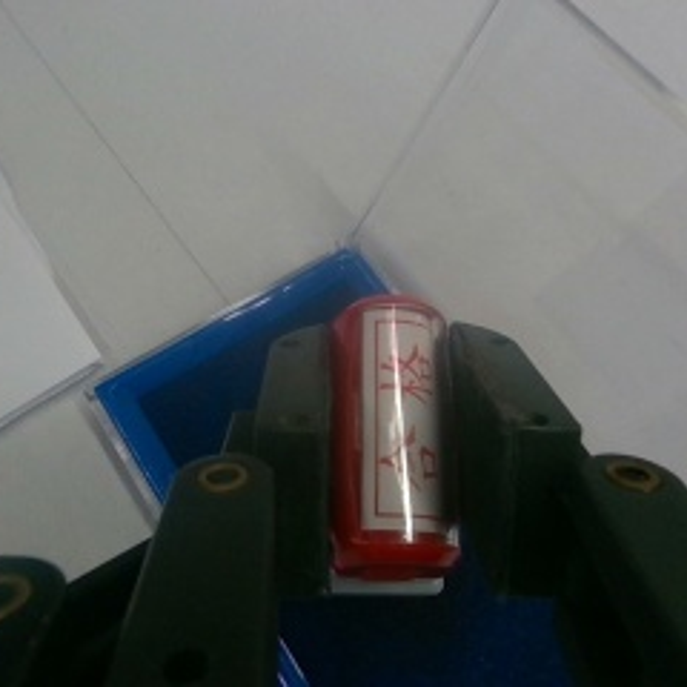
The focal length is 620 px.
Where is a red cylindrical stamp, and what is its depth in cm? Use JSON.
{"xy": [390, 528], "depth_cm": 8.6}
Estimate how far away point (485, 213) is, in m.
0.21
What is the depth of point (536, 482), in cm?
7.5
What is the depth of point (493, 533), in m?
0.08
